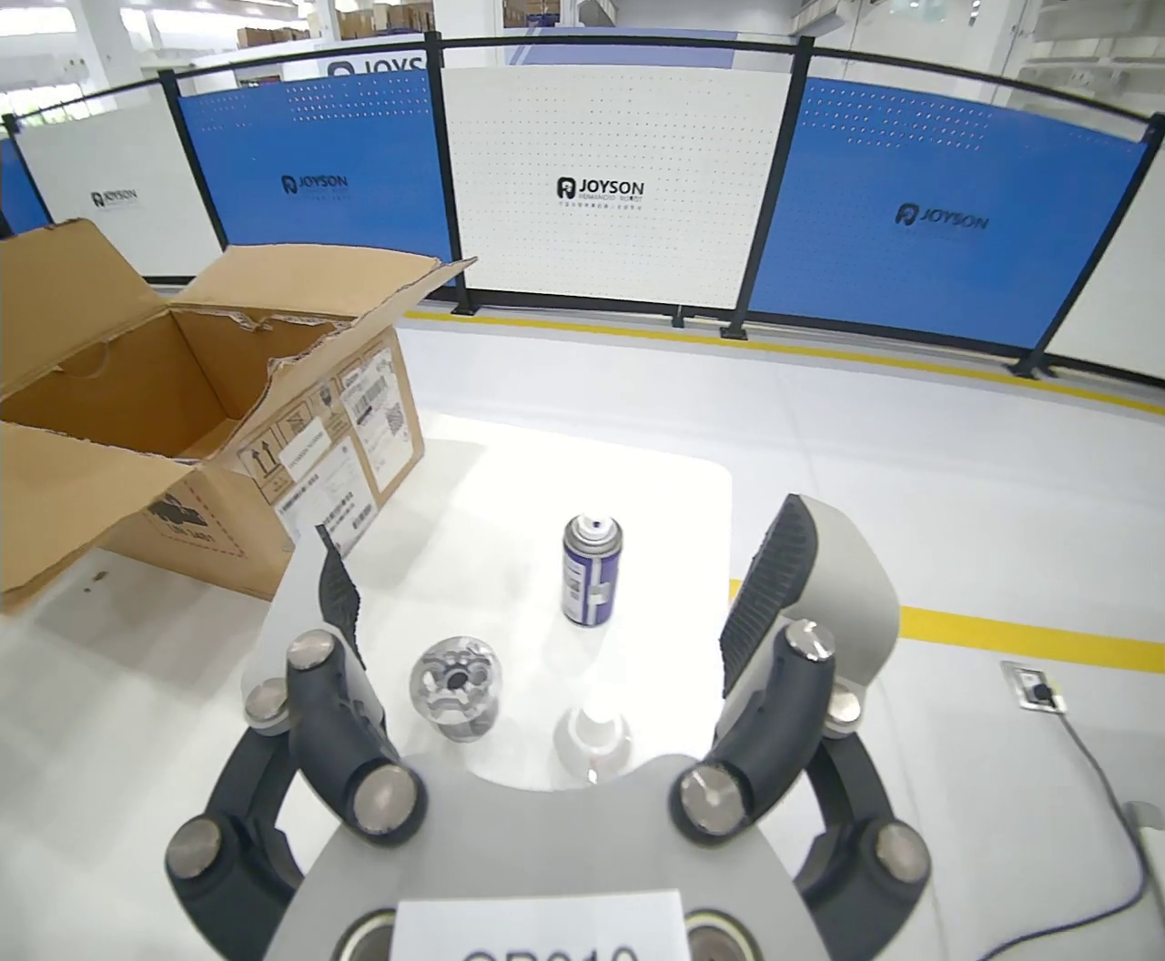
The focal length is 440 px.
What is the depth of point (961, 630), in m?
1.017
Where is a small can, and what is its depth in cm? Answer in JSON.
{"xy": [592, 541], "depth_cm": 29.6}
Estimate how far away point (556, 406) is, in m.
1.687
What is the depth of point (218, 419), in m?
0.551
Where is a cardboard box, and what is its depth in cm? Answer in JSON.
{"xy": [187, 431], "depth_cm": 51.7}
